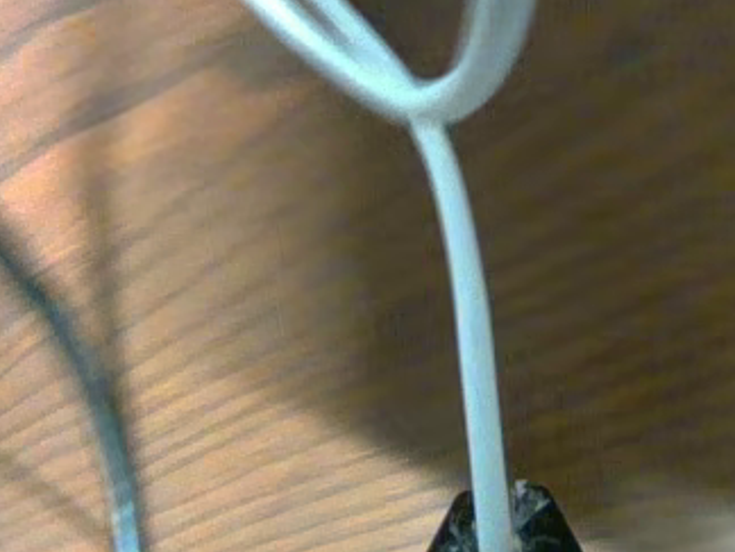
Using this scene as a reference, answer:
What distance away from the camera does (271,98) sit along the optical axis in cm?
10.4

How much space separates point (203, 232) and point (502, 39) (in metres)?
0.055

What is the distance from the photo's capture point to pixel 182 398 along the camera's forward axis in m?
0.129

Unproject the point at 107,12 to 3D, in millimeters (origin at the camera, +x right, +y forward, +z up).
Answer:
(-37, 115, 38)

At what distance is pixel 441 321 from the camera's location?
0.324 ft

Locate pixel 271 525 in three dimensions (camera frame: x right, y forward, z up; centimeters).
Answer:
(-1.6, 12.6, -4.2)

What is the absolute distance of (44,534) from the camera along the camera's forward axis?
161 millimetres

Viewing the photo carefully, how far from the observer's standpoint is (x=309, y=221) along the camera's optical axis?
0.106m

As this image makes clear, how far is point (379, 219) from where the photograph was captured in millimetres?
100

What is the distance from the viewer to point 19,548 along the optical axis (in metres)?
0.167

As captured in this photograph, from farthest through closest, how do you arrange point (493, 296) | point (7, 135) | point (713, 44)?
point (7, 135), point (493, 296), point (713, 44)

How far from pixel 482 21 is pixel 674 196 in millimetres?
30

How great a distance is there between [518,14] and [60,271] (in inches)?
3.59

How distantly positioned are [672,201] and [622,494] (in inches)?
1.53

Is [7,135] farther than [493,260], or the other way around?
[7,135]

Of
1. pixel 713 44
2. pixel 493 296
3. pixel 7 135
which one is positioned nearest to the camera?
pixel 713 44

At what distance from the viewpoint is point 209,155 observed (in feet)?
0.366

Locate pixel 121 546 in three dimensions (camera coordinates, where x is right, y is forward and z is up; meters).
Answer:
(-0.047, 0.149, -0.052)

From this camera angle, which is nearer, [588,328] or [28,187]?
[588,328]

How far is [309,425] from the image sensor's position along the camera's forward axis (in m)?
0.116

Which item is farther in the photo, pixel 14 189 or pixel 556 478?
pixel 14 189

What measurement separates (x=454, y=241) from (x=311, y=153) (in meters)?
0.024
